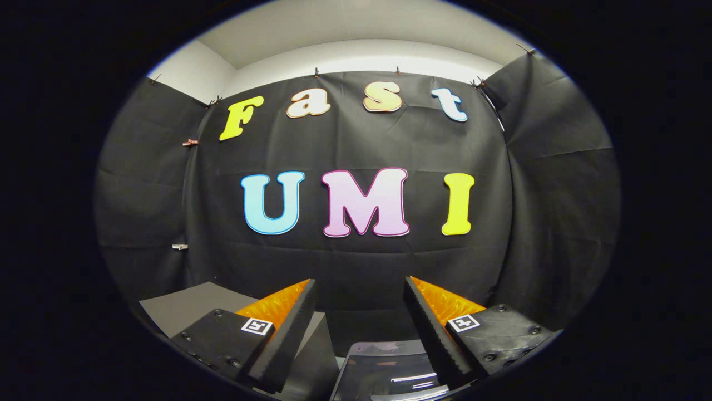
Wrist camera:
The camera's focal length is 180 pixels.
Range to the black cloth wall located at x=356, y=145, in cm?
The depth is 73.9 cm.
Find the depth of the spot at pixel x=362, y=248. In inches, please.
Looks like 28.7 in.
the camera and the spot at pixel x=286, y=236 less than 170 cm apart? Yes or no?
Yes.
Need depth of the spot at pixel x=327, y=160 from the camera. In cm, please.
Maybe 74.1 cm.
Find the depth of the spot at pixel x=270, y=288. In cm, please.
Somewhere near 72.0 cm.
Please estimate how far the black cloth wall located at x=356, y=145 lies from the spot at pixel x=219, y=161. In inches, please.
About 28.7 in.
